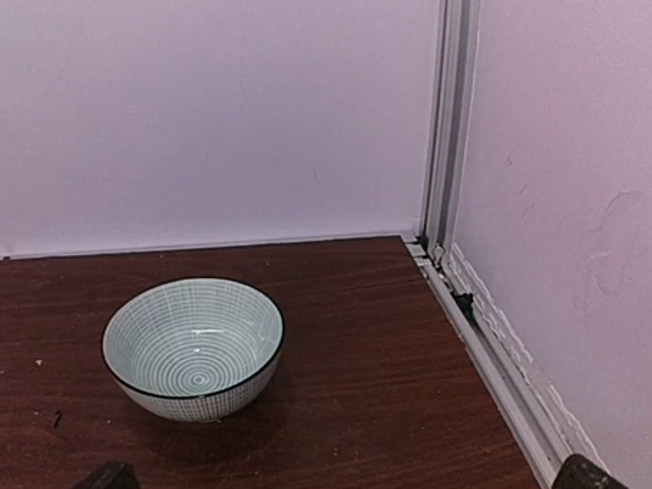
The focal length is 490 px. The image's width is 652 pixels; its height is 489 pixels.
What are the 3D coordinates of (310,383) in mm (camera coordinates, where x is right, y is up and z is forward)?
(-11, -96, 327)

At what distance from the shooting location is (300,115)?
43.6 centimetres

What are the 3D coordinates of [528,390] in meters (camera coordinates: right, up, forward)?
(0.157, -0.115, 0.345)

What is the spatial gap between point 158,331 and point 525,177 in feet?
0.949

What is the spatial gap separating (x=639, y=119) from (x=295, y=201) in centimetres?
32.3

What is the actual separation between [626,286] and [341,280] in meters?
0.248

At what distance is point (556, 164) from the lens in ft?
1.028

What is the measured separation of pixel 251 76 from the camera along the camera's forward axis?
1.354 ft

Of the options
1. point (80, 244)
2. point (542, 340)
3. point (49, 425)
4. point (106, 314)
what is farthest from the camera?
point (80, 244)

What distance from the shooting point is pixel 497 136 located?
0.384 metres

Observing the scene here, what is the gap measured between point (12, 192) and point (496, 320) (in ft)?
1.601

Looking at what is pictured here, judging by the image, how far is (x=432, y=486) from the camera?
0.254 meters

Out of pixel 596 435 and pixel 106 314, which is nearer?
pixel 596 435

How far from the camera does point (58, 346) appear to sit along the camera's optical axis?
1.119ft

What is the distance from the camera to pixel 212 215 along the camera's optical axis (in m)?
0.471

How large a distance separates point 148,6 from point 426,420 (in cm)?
39.6

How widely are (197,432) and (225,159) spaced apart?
0.840ft

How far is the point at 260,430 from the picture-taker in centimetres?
28.9

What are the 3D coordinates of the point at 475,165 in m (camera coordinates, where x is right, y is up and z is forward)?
(0.136, 0.072, 0.427)

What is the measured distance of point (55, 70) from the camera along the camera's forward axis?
382 mm

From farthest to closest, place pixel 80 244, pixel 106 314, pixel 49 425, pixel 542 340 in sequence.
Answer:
pixel 80 244, pixel 106 314, pixel 542 340, pixel 49 425

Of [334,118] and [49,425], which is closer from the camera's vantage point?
[49,425]
